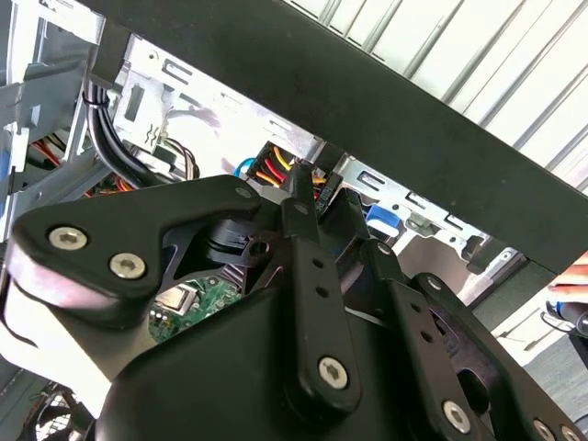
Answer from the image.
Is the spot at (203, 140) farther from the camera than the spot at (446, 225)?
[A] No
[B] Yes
[B] Yes
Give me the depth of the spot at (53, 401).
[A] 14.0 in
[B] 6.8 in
[A] 14.0 in
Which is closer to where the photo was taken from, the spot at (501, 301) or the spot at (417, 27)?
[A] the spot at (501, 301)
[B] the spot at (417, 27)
[A] the spot at (501, 301)
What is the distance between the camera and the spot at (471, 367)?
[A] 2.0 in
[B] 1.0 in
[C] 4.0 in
[C] 4.0 in
